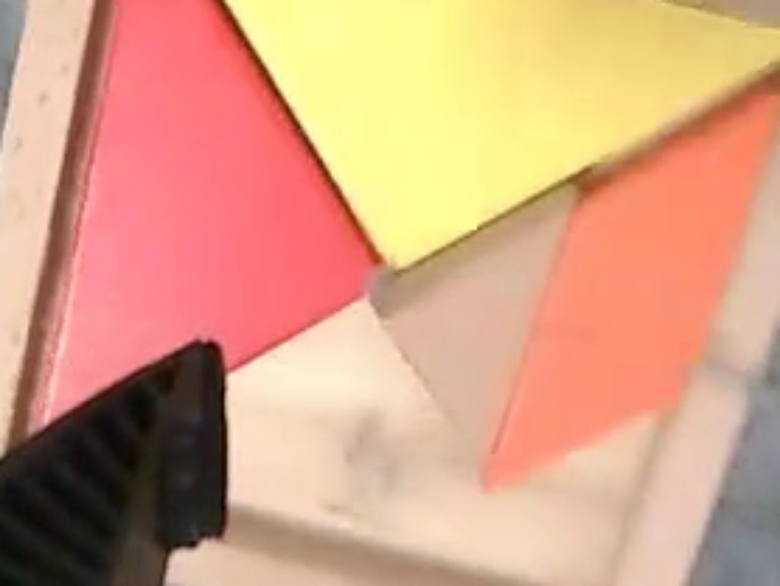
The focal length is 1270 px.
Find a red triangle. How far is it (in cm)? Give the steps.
Position in the image: (214, 234)
Endpoints: (91, 158), (340, 202)
Span in pixels = sqrt((340 - 91)^2 + (202 - 158)^2) = 253 px
Physical span: about 4.0 cm
Depth = focal length * physical span / span in pixels = 1270 * 4.0 / 253 = 20.1 cm
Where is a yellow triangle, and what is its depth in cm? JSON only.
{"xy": [455, 79], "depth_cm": 19.1}
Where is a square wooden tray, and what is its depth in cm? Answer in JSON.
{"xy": [388, 576], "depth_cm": 20.9}
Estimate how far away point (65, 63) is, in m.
0.196
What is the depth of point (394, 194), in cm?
19.7
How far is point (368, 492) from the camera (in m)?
0.212
